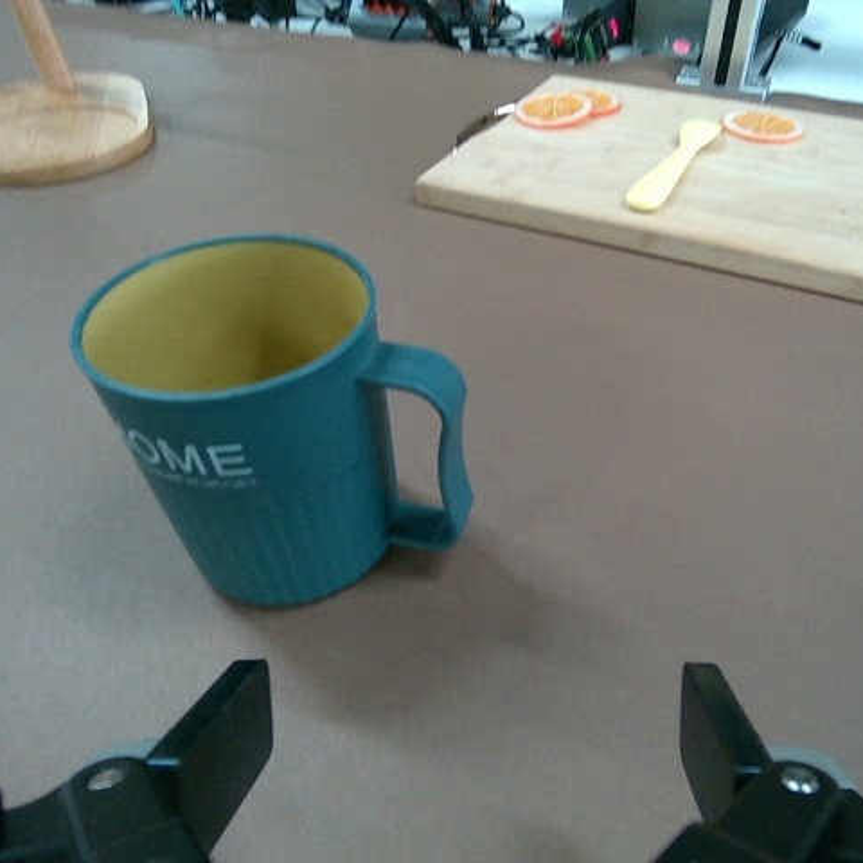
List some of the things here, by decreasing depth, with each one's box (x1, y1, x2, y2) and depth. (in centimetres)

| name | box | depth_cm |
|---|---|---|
| orange slice | [577, 88, 620, 117] | 54.0 |
| orange slice | [514, 92, 593, 128] | 52.1 |
| orange slice | [723, 110, 804, 144] | 51.0 |
| yellow butter knife | [626, 120, 721, 212] | 41.7 |
| blue mug | [72, 236, 473, 606] | 25.4 |

